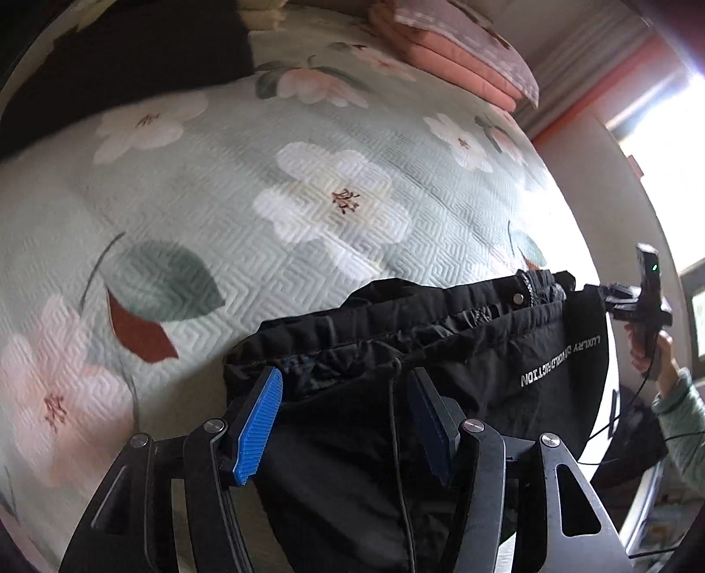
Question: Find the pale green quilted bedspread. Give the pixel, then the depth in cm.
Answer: (308, 185), 31.1 cm

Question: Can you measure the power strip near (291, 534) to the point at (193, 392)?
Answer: Not found.

